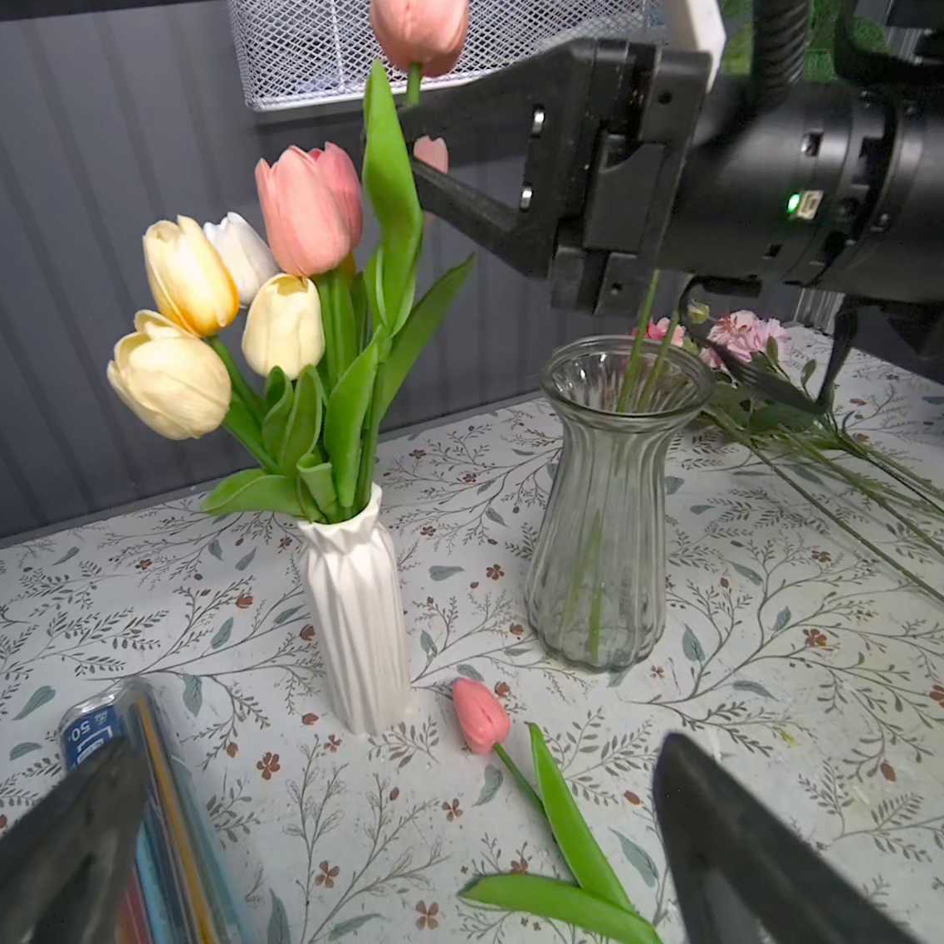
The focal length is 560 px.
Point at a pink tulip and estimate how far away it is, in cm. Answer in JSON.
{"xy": [419, 8], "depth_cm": 18.2}
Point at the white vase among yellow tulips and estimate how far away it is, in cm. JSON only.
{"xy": [359, 629], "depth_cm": 33.8}
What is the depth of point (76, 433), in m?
0.600
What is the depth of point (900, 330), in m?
0.193
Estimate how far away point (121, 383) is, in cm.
19.1
